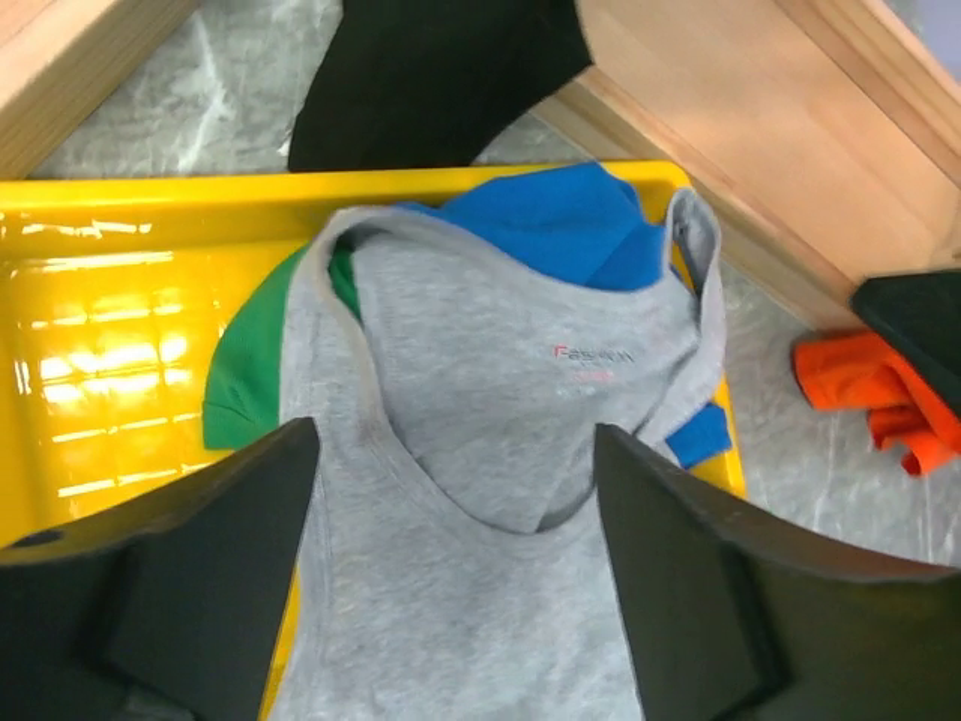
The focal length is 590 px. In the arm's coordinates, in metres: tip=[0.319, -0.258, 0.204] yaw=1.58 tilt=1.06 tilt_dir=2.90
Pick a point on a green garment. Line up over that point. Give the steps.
Green garment: pixel (241, 383)
Going straight down, the gripper lands at: (362, 435)
Gap right in the image ≈ -0.048 m
Gap up in the image ≈ 0.022 m
Image right, in the arm's axes = (cos(yaw), sin(yaw)) = (cos(1.58), sin(1.58)) = (-0.009, 1.000)
Image up, in the arm's axes = (-sin(yaw), cos(yaw)) = (-1.000, -0.009)
Move = gap right × image right + gap up × image up = -0.048 × (-0.009, 1.000) + 0.022 × (-1.000, -0.009) = (-0.022, -0.048) m
New position = tip + move = (0.319, -0.258) + (-0.022, -0.048) = (0.297, -0.306) m
Length of the move = √((-0.022)² + (-0.048)²) = 0.053 m
Lined up before the move (within 0.02 m)? 0.053 ≥ 0.02, so no
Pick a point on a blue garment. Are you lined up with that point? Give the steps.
Blue garment: pixel (559, 226)
Going straight down, the gripper lands at: (362, 435)
Gap right in the image ≈ 0.084 m
Gap up in the image ≈ 0.098 m
Image right, in the arm's axes = (cos(yaw), sin(yaw)) = (cos(1.58), sin(1.58)) = (-0.009, 1.000)
Image up, in the arm's axes = (-sin(yaw), cos(yaw)) = (-1.000, -0.009)
Move = gap right × image right + gap up × image up = 0.084 × (-0.009, 1.000) + 0.098 × (-1.000, -0.009) = (-0.099, 0.083) m
New position = tip + move = (0.319, -0.258) + (-0.099, 0.083) = (0.220, -0.175) m
Length of the move = √((-0.099)² + 0.083²) = 0.129 m
Lined up (within 0.02 m)? 0.129 ≥ 0.02, so no
